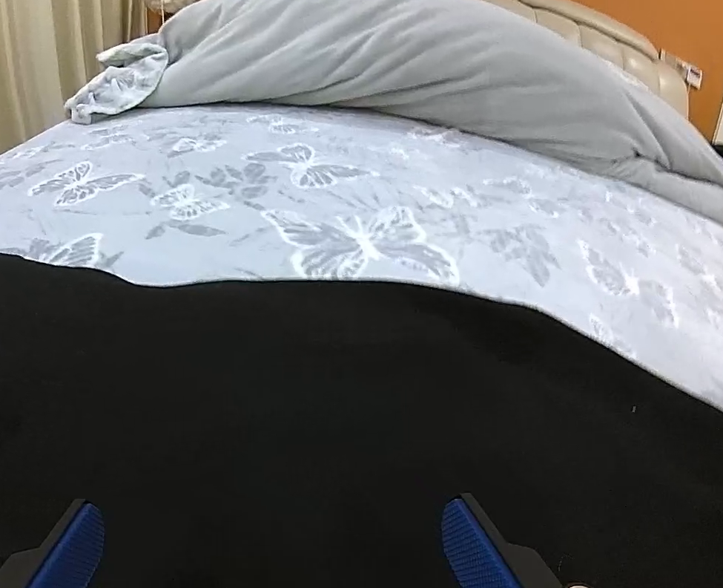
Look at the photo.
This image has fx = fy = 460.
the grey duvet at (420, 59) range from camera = 68 centimeters
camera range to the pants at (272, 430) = 17 centimeters
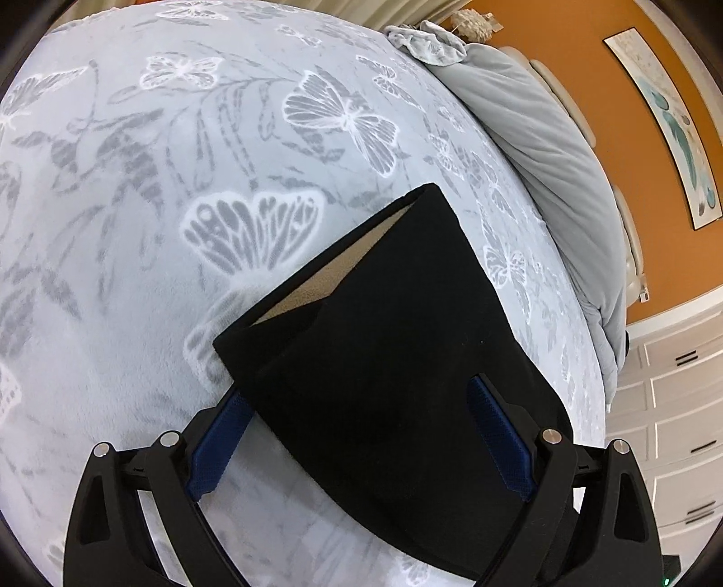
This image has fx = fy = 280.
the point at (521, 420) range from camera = 7 centimeters
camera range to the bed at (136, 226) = 8 centimeters
